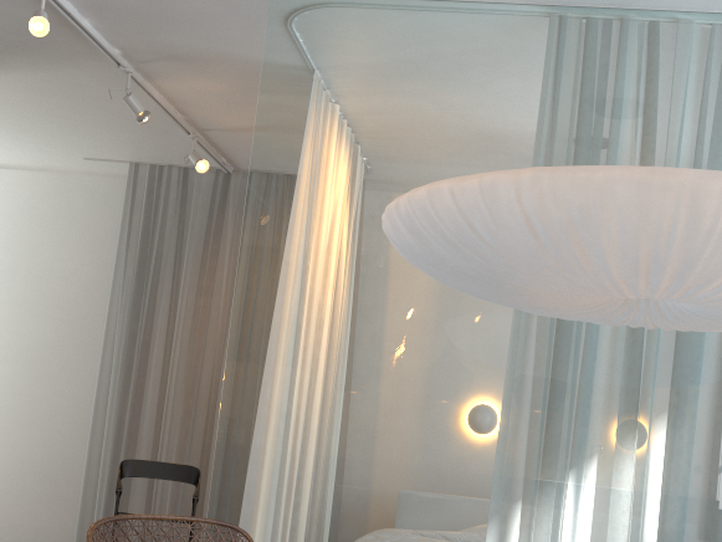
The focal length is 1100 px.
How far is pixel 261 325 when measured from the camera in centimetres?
433

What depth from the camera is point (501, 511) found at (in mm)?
4059

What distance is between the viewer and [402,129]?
4376 mm

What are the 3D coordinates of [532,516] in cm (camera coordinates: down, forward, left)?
(91, 404, -64)

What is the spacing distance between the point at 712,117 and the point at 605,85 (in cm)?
42

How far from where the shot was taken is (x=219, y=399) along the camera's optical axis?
7.31 meters

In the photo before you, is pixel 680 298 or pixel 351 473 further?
pixel 351 473

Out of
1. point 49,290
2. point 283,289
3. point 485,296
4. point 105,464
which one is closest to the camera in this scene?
point 485,296

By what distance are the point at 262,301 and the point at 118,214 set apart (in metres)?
3.98

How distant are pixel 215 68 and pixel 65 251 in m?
2.98

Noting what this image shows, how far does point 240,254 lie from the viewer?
439cm

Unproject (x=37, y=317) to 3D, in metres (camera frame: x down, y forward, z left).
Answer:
(0.34, 7.99, 2.35)

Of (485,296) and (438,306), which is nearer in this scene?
(485,296)

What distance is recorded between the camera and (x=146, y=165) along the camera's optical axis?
771cm

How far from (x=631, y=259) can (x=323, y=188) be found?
2069 mm

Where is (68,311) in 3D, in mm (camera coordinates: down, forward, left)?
(295, 7961, 2115)

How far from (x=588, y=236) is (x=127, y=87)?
3.69 meters

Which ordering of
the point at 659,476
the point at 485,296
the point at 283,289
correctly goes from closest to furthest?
1. the point at 485,296
2. the point at 659,476
3. the point at 283,289

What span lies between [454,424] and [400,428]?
0.20 m

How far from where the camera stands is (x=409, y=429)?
13.7 ft

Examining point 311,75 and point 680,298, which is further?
point 311,75

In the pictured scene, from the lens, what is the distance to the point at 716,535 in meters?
3.93

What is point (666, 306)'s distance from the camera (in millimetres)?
3051
